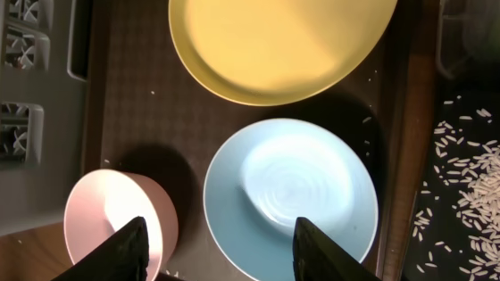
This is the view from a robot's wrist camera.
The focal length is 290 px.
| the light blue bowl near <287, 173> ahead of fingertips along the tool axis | 135 millimeters |
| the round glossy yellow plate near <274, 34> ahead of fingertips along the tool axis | 188 millimeters |
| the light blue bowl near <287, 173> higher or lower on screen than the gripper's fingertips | Higher |
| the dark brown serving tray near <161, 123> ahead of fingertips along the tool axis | 201 millimeters |
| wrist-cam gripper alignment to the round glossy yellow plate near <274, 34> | Right: 48 millimeters / up: 48 millimeters |
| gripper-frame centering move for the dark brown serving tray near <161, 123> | Left: 58 millimeters / down: 39 millimeters |
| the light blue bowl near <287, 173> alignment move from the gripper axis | Right: 58 millimeters / down: 57 millimeters |
